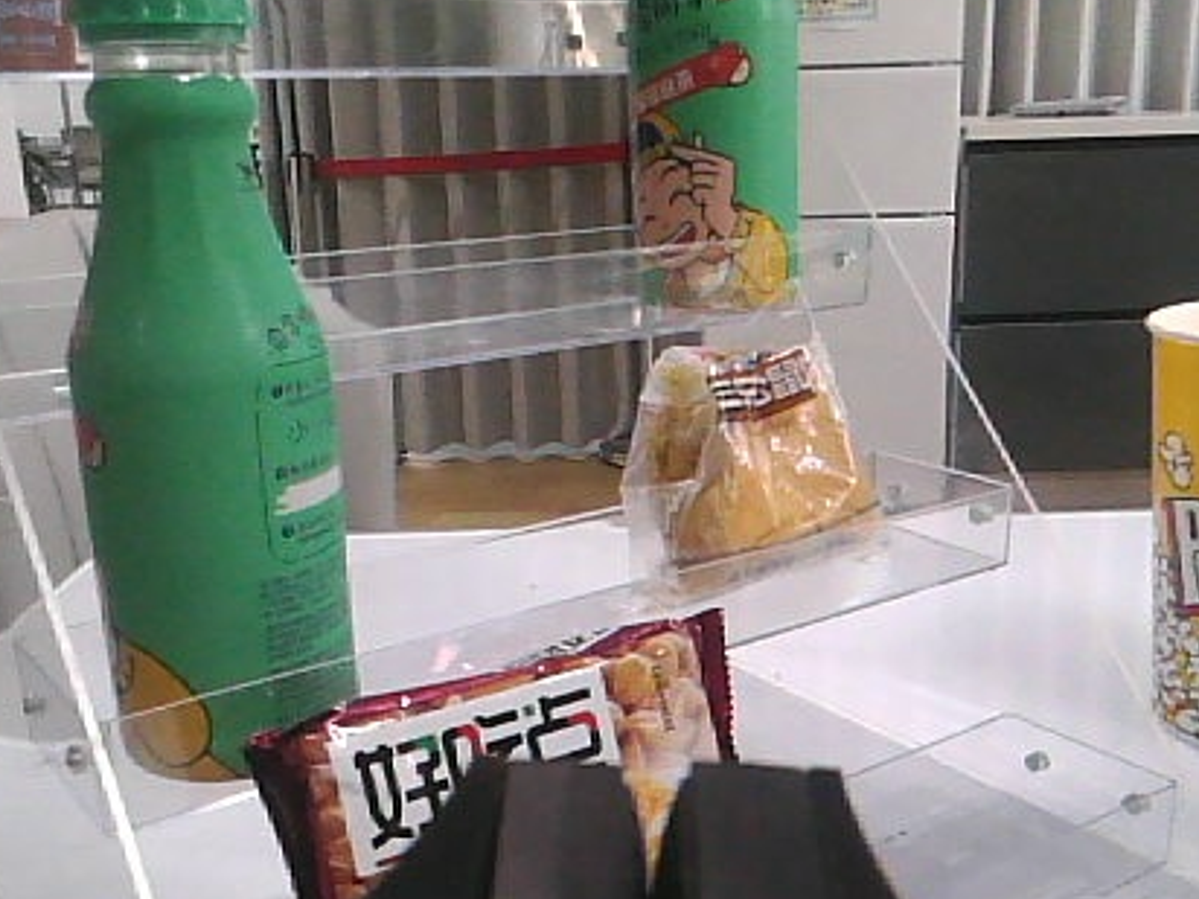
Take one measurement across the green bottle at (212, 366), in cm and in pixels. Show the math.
Real span ~ 6.4 cm
Edges: (70, 385), (327, 352)
Span in the image = sqrt((327 - 70)**2 + (385 - 352)**2) = 259 px
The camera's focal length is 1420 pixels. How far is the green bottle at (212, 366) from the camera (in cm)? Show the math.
Depth = focal length * real span / span in the image = 1420 * 6.4 / 259 = 35.1 cm
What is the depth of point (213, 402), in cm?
35.6
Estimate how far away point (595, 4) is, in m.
0.56
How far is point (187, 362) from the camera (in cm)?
35.3
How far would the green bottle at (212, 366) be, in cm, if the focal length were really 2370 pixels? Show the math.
Depth = focal length * real span / span in the image = 2370 * 6.4 / 259 = 58.6 cm
